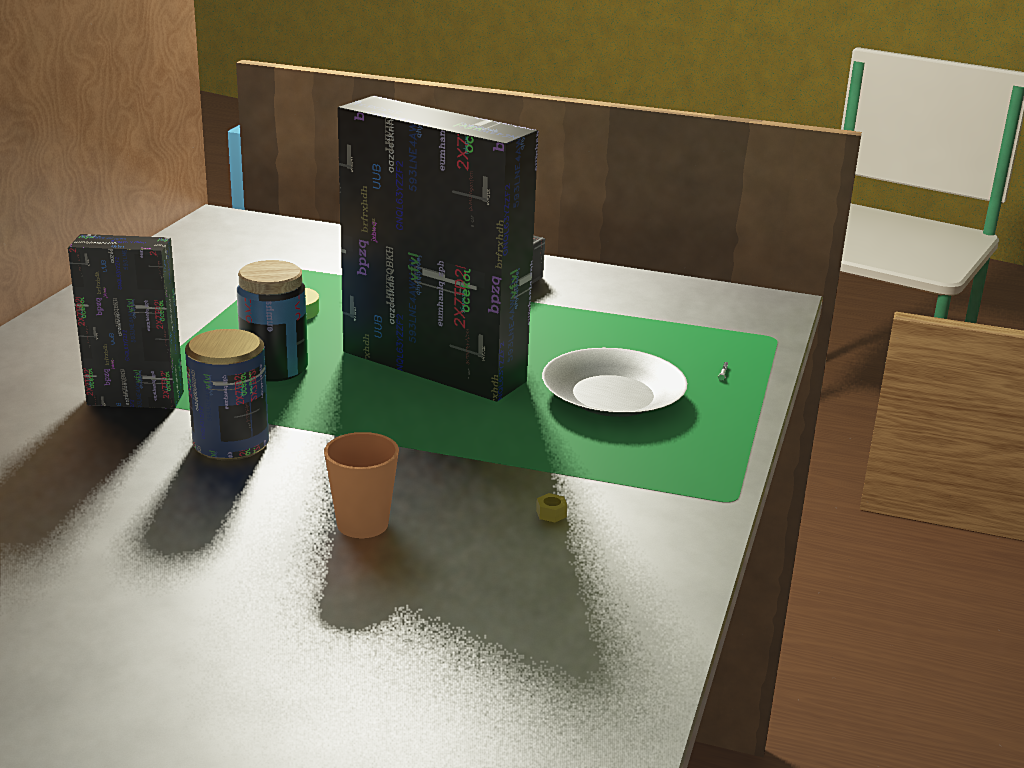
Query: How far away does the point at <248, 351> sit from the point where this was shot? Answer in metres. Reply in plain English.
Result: 1.25 m, roughly.
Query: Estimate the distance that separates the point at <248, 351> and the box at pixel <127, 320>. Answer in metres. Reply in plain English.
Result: About 0.16 m, straight-line.
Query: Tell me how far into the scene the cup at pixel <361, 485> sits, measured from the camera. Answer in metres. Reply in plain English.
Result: Roughly 1.14 m.
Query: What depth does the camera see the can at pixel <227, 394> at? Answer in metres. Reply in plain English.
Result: 1.25 m.
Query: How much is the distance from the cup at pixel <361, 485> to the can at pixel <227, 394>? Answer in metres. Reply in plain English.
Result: My estimate is 0.19 m.
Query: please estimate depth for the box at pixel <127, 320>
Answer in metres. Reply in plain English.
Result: Around 1.33 m.
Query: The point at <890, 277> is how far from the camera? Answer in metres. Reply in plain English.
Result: Somewhere near 2.99 m.
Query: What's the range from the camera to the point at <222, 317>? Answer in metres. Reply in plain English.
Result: It's roughly 1.59 m from the lens.
